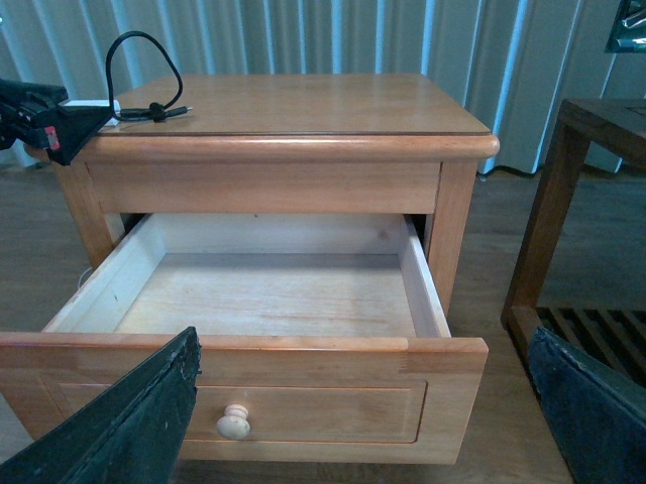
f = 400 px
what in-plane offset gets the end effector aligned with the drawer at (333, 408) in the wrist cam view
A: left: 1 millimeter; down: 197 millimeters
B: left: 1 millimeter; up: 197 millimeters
A
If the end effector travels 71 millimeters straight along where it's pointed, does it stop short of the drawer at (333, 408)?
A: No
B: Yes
B
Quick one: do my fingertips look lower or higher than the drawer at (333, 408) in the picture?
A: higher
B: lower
A
